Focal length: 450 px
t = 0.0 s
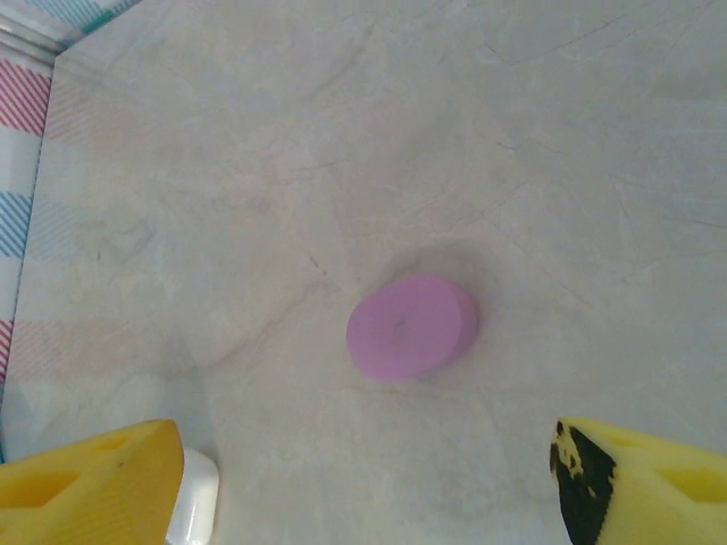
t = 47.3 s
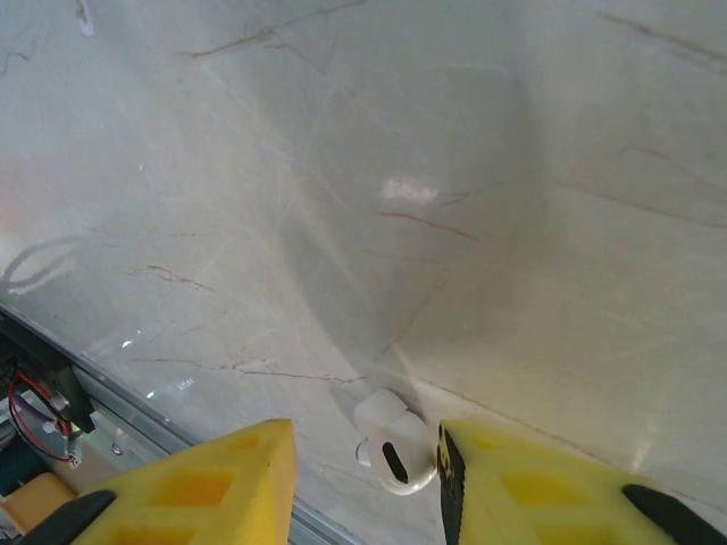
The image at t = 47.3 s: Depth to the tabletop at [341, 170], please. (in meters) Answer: Around 0.081 m.
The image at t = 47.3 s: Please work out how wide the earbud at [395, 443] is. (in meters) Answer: It's about 0.016 m across.
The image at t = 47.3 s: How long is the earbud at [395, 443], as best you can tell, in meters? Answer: Somewhere around 0.023 m.
